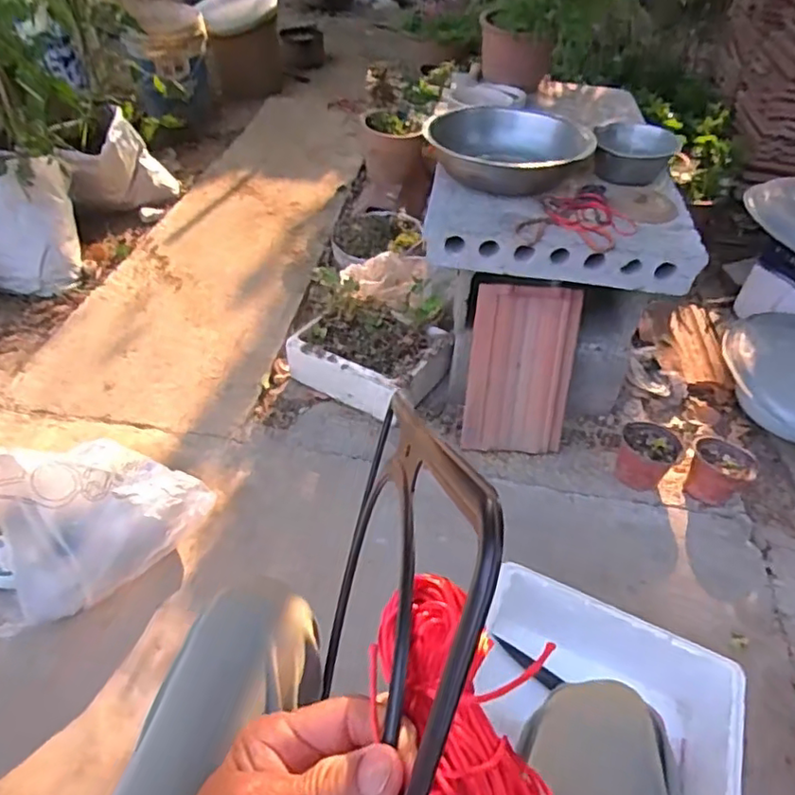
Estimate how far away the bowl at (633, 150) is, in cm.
120.7
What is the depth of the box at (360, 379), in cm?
134.3
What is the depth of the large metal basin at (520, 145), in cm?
117.9
